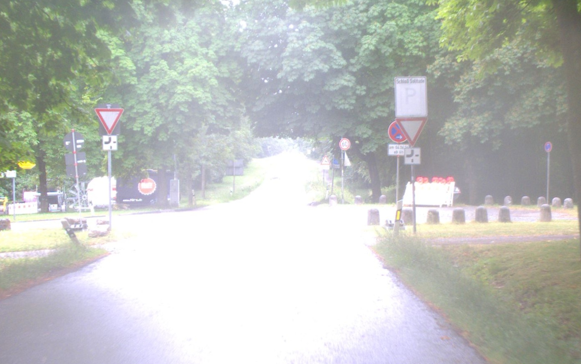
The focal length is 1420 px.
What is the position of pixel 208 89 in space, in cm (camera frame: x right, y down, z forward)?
(-420, -467, 7268)

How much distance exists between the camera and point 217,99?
72669 millimetres

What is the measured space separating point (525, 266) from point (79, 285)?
1048cm

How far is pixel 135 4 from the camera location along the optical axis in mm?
28154

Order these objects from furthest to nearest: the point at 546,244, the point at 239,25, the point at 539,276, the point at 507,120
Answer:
the point at 239,25
the point at 507,120
the point at 546,244
the point at 539,276

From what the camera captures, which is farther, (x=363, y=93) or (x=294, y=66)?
(x=294, y=66)

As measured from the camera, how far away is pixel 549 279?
2440 cm

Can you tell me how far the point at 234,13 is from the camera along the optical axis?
258 feet

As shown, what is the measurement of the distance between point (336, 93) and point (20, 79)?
155 feet

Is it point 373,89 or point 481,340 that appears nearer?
point 481,340

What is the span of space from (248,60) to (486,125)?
13854mm

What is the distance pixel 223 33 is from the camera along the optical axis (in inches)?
3022

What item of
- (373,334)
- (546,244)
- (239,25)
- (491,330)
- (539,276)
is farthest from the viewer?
(239,25)

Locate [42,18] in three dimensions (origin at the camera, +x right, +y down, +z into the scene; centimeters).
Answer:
(-490, -320, 2823)

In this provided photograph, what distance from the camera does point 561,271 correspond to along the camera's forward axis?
25.5m

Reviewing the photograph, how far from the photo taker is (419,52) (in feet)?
237

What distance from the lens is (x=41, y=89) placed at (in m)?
29.9

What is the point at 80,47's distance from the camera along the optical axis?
2901 centimetres

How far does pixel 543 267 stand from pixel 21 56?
38.4 feet

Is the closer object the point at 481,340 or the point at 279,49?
the point at 481,340

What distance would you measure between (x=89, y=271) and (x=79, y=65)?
20.0 ft

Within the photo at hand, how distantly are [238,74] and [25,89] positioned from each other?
45694 millimetres

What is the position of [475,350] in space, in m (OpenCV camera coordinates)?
(1.70, 1.53, 13.01)
